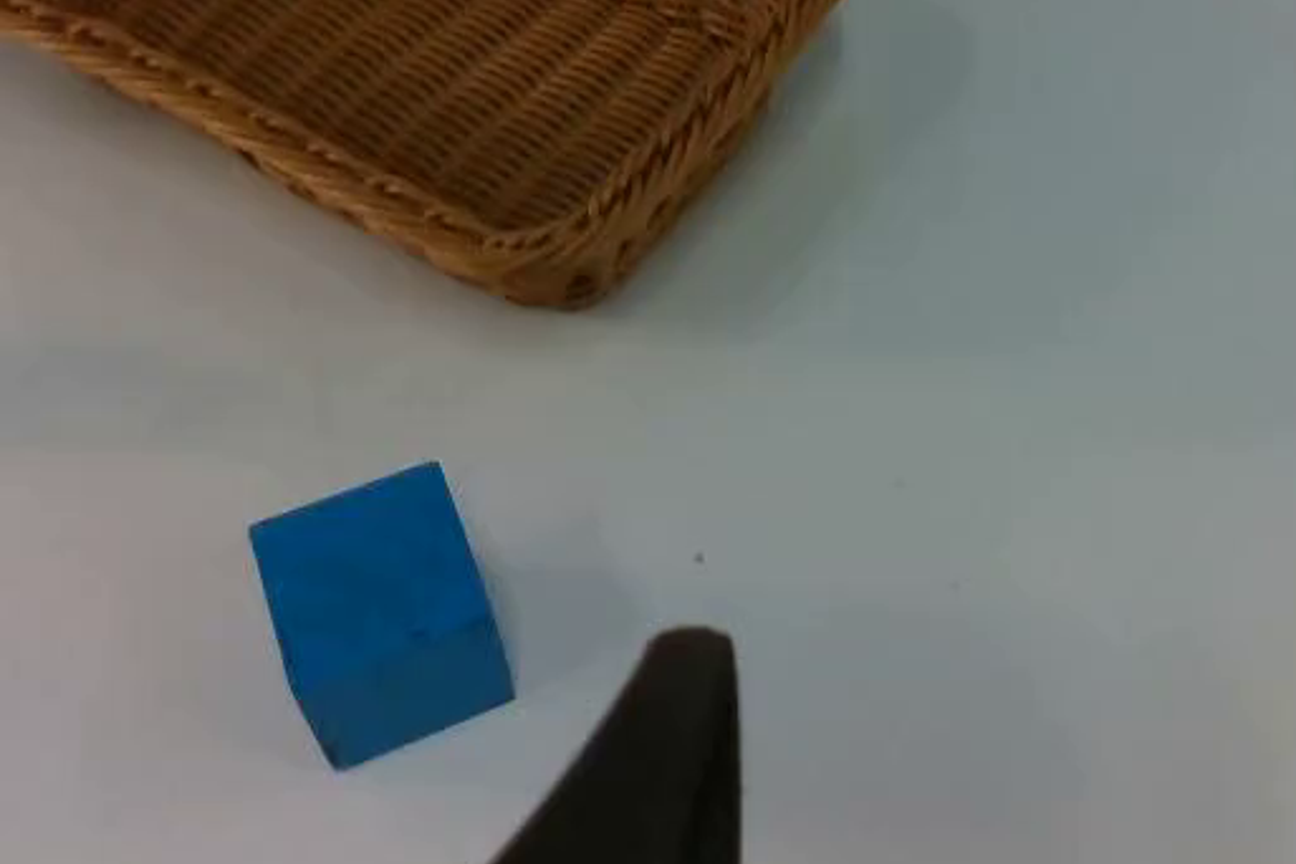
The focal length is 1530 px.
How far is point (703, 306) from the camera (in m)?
0.505
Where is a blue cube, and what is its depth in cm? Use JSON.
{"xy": [382, 612], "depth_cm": 38.1}
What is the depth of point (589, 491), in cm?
46.0
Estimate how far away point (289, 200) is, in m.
0.534
